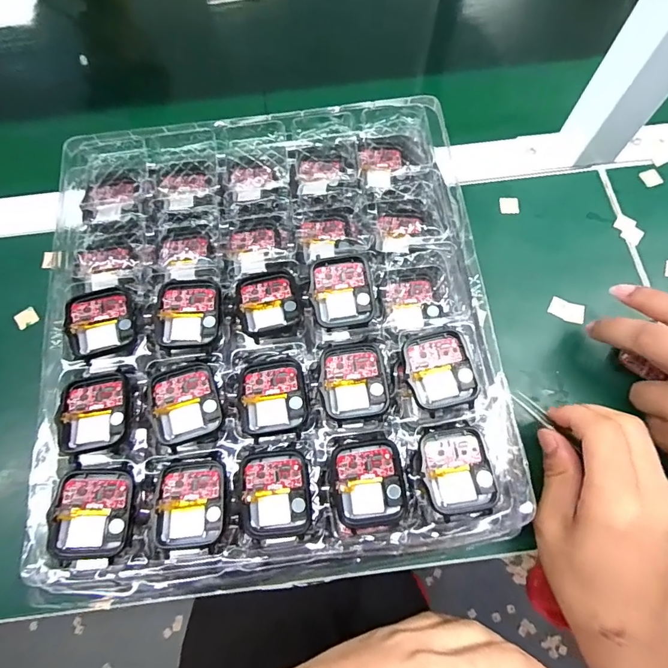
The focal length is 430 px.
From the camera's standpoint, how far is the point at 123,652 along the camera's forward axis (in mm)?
866

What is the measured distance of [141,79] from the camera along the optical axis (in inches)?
45.32

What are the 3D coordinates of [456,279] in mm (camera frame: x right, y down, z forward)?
(77, -34, 270)

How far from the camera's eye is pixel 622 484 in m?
0.23

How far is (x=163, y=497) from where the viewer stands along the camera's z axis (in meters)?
0.23

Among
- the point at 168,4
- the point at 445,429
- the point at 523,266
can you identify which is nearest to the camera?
the point at 445,429

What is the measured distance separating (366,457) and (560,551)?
13.0 cm

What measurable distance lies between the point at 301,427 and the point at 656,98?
1.185 feet

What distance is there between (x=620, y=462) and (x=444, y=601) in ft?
2.75

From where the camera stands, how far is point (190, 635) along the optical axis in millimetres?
394

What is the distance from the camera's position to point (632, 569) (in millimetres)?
224

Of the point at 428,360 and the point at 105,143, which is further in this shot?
the point at 105,143

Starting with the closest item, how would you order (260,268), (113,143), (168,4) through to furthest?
(260,268) < (113,143) < (168,4)

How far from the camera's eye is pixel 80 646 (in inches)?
34.10

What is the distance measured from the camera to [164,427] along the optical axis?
23.8 centimetres

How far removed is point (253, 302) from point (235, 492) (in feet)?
0.36

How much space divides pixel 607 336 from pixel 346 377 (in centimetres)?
18.8

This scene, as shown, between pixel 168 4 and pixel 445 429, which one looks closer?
pixel 445 429

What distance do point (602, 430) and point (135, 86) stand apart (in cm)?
134.6

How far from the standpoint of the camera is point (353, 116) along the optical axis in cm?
30.5

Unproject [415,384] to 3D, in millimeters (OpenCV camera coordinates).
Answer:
(46, 28, 243)

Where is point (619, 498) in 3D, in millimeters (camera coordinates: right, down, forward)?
(150, 86, 224)

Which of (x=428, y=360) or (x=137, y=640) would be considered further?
(x=137, y=640)
